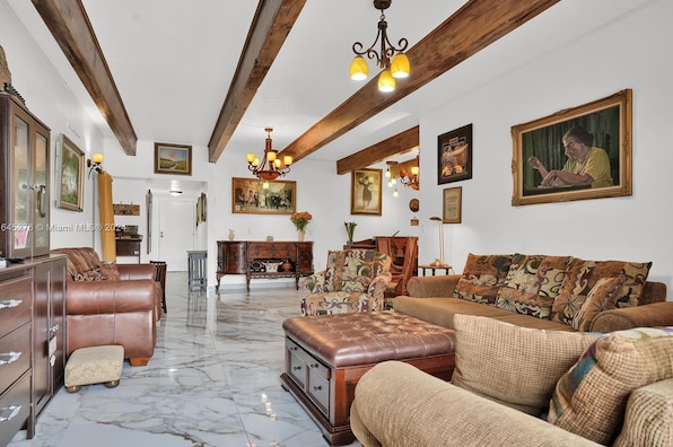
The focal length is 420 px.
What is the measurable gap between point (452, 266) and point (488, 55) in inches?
89.5

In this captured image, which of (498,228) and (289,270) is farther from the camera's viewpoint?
(289,270)

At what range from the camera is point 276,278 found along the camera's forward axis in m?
8.09

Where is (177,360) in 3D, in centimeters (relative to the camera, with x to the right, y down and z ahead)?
(-131, 114, 349)

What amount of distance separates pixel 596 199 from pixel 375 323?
6.61 feet

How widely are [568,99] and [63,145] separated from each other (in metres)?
4.81

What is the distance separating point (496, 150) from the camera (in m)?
4.25

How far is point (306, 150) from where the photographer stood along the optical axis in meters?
6.65

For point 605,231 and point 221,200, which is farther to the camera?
point 221,200

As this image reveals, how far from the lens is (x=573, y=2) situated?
286 centimetres

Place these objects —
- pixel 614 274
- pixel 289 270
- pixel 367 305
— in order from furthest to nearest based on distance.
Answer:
1. pixel 289 270
2. pixel 367 305
3. pixel 614 274

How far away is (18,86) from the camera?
3222 mm

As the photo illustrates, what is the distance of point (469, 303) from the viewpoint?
3.51 m

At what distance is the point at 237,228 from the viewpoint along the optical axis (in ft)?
26.6

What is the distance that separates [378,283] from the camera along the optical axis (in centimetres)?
384

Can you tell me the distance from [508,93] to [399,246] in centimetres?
311

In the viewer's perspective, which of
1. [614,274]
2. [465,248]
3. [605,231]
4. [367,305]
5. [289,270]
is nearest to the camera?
[614,274]

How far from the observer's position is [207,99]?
16.3 feet

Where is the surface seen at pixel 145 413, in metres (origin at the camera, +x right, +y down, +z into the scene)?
(-1.12, 1.11, 2.46)

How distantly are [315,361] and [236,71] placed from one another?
2.96 meters

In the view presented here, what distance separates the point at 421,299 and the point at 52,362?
8.94ft

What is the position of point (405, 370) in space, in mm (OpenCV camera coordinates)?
(197, 418, 1185)

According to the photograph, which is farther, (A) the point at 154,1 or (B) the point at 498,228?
(B) the point at 498,228
